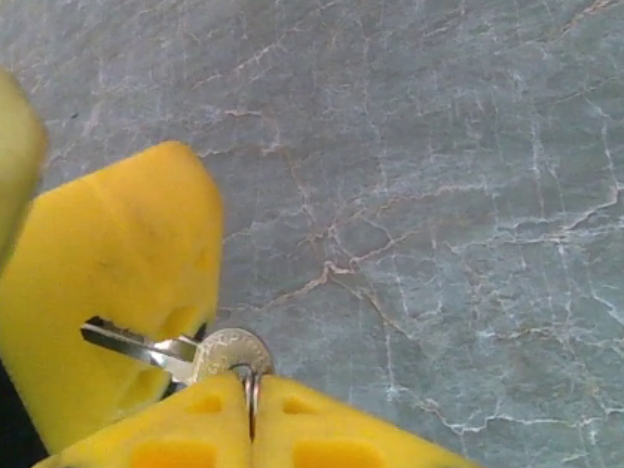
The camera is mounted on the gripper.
depth of the spot at (8,404)
Report lengths in centimeters.
10.6 centimeters
Distance, the spot at (516,8) to the spot at (609,125), in centimeters?
5.8 centimeters
Where along the depth axis is the spot at (392,100), counting from the camera, in centimeters?
23.8 centimeters
how far between the spot at (620,214) and the spot at (392,100)
Report lengths in centimeters.
9.4 centimeters
How far does the spot at (471,363) lie from the point of view of this shot, in centimeters?
20.2 centimeters
I need the actual distance from the spot at (571,327) to the spot at (8,404), not the on-screen one. Report lengths in centimeters.
15.9 centimeters
The spot at (609,125) — depth, in centimeters?
19.2 centimeters
